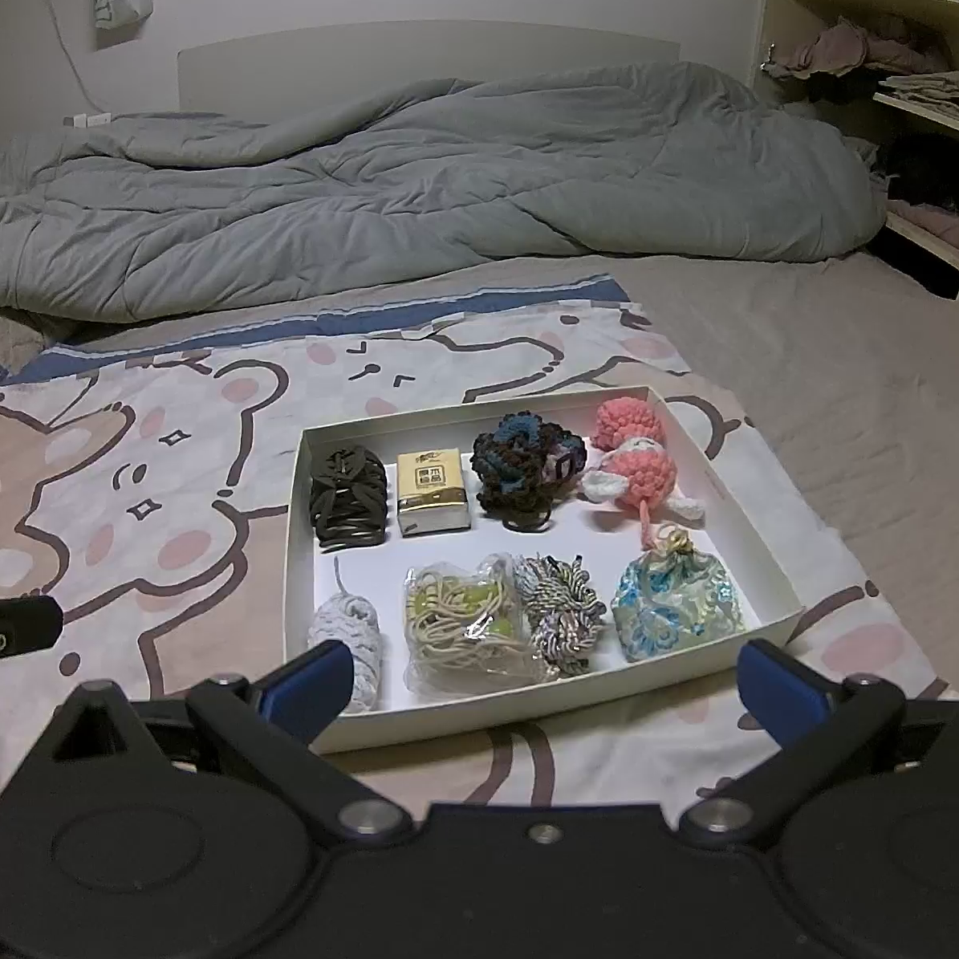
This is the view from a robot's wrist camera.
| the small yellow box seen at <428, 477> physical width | 0.054 meters |
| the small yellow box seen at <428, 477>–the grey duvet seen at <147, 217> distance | 0.740 meters |
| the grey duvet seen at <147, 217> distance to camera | 0.716 meters |
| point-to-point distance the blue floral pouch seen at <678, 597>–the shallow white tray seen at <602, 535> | 0.094 meters |
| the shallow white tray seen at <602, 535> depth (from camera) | 0.468 meters |
